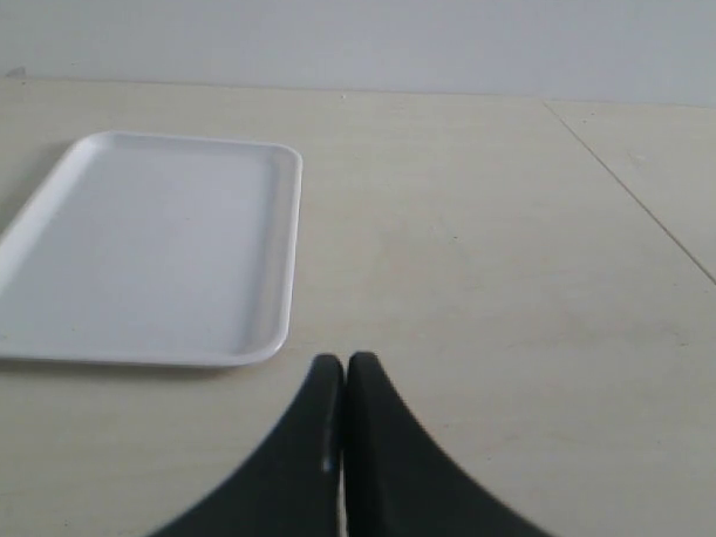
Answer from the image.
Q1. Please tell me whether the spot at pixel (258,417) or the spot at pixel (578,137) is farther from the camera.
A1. the spot at pixel (578,137)

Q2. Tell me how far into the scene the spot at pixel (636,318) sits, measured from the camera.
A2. ~0.41 meters

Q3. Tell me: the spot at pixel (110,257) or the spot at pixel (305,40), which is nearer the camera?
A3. the spot at pixel (110,257)

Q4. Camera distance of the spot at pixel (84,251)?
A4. ~0.40 meters

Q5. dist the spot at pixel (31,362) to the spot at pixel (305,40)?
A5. ~0.44 meters

